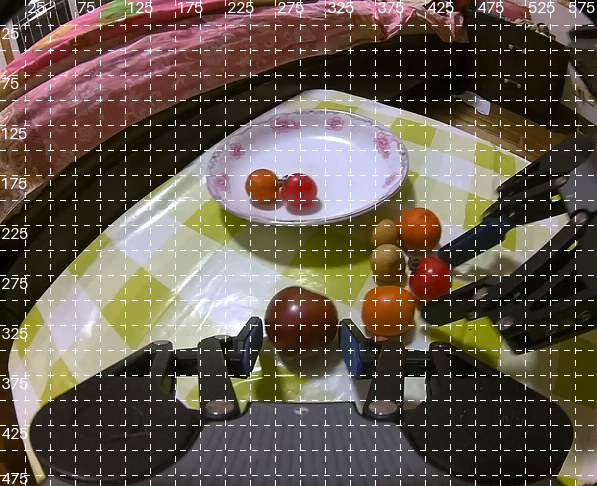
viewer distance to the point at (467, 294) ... 125 mm.
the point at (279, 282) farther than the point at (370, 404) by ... 134 mm.
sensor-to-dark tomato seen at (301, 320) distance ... 132 mm.
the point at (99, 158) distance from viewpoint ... 228 mm.
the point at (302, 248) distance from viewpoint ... 213 mm.
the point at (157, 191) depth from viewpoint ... 264 mm.
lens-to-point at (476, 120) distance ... 878 mm.
